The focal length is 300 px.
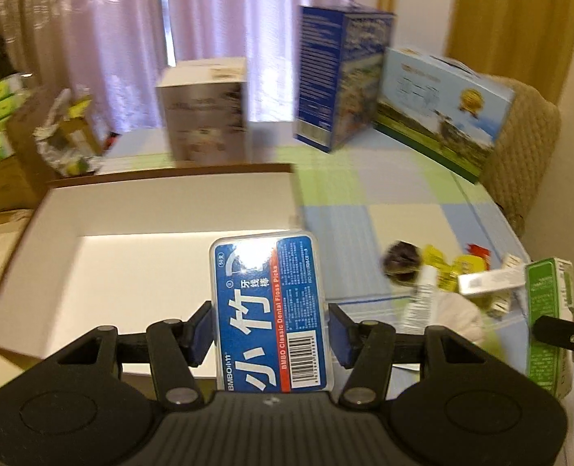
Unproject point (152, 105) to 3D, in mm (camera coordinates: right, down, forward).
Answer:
(-699, -672, 1385)

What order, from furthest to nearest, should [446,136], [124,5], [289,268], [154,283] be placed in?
1. [124,5]
2. [446,136]
3. [154,283]
4. [289,268]

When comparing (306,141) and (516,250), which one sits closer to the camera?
(516,250)

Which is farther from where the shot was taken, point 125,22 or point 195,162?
point 125,22

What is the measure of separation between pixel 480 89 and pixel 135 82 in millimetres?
1491

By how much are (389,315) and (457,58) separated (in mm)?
622

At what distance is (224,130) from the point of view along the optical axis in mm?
444

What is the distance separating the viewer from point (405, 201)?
1.640 feet

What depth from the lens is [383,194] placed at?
1.675 ft

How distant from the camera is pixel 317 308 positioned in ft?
0.438

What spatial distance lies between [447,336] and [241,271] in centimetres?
9.2

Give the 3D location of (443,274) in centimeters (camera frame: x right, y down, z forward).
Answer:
(22.1, 5.8, 38.6)

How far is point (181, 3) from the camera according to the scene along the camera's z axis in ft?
3.340

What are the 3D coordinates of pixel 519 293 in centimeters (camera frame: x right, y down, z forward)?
(37.3, 9.4, 37.5)

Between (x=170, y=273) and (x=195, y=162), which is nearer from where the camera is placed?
(x=170, y=273)

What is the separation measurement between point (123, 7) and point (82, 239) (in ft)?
4.199

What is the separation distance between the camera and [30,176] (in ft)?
2.601

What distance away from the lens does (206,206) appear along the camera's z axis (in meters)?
0.391

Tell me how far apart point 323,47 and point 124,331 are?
51.7cm

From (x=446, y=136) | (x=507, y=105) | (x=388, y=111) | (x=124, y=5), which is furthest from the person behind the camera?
(x=124, y=5)

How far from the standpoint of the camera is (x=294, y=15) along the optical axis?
1.128m

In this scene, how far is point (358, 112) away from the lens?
588 millimetres

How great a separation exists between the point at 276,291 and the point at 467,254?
41.4cm
